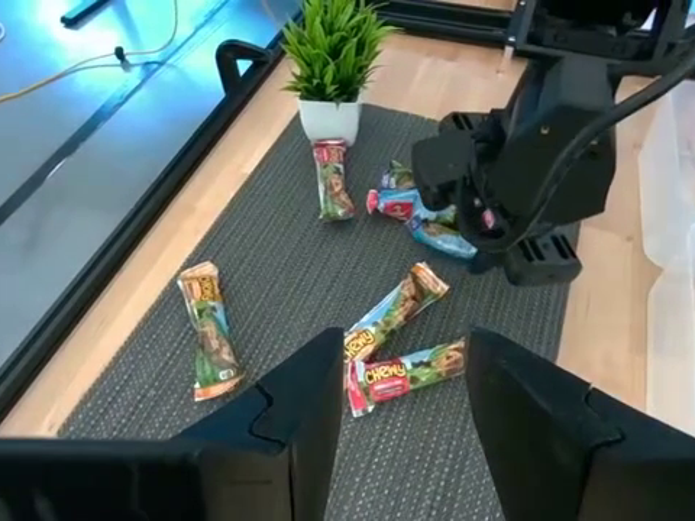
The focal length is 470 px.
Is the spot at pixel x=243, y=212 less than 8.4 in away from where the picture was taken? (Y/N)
N
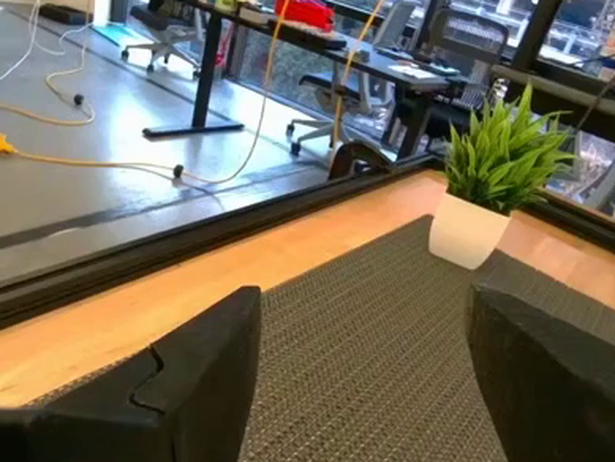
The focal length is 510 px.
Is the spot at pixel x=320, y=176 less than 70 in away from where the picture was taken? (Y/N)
N
